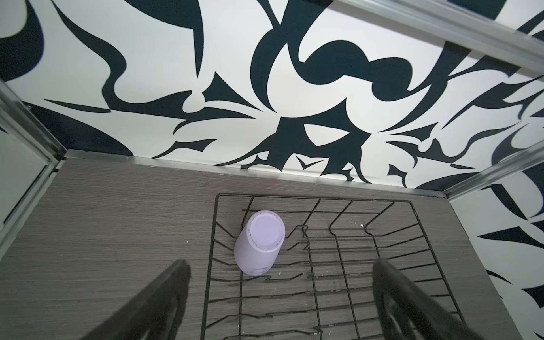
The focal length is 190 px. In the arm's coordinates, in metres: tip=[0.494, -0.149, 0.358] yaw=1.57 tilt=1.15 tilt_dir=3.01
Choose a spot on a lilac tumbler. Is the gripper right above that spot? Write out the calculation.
Lilac tumbler: pixel (259, 241)
Spot straight below the gripper: (228, 307)
Gap right in the picture ≈ 0.023 m
Gap up in the picture ≈ 0.065 m
Picture right, in the arm's axes = (cos(yaw), sin(yaw)) = (cos(1.57), sin(1.57)) = (0.001, 1.000)
Picture up, in the arm's axes = (-sin(yaw), cos(yaw)) = (-1.000, 0.001)
Move = gap right · picture right + gap up · picture up = 0.023 · (0.001, 1.000) + 0.065 · (-1.000, 0.001) = (-0.065, 0.023) m
New position = tip + move = (0.494, -0.149) + (-0.065, 0.023) = (0.429, -0.126) m
Distance to move = √((-0.065)² + 0.023²) = 0.069 m
Lined up (within 0.02 m)? 0.069 ≥ 0.02, so no
